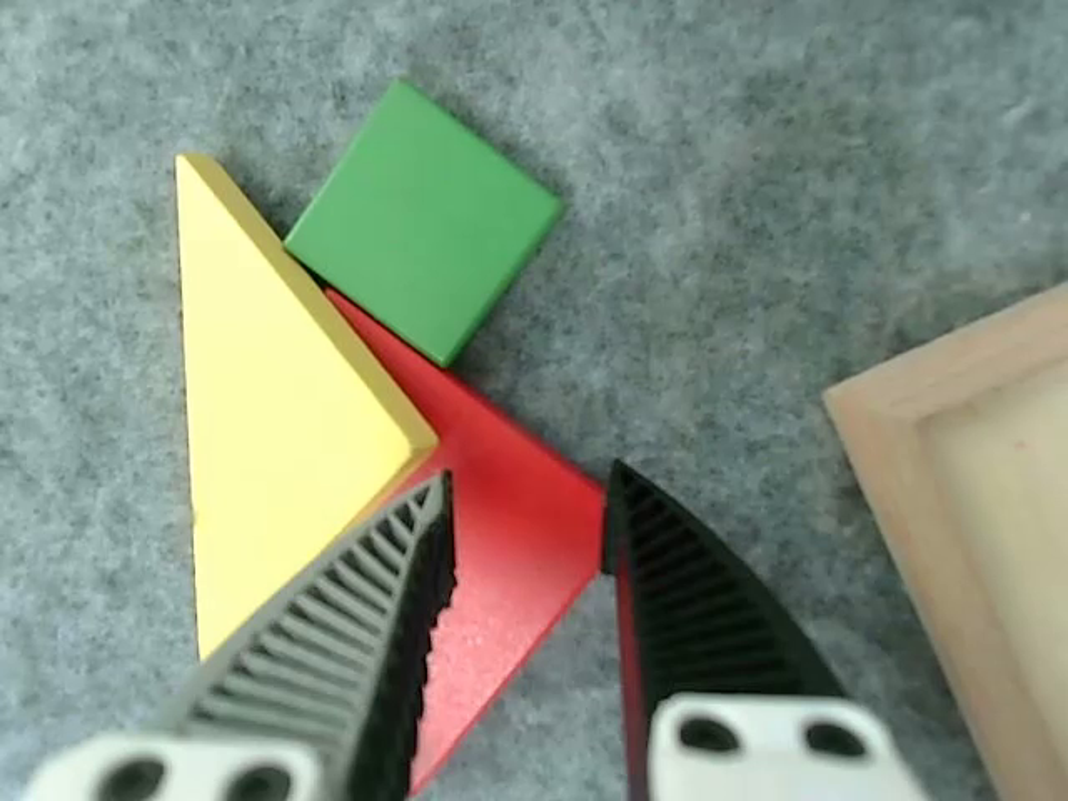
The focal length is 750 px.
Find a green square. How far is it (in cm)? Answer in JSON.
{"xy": [426, 219], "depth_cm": 12.8}
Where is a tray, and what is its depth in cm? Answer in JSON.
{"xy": [952, 484], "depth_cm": 13.1}
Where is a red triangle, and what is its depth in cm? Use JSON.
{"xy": [503, 584], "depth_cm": 13.3}
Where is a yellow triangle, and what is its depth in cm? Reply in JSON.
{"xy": [269, 419], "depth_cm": 12.9}
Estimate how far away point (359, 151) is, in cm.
12.8
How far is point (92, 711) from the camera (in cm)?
15.5
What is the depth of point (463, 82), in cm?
13.4
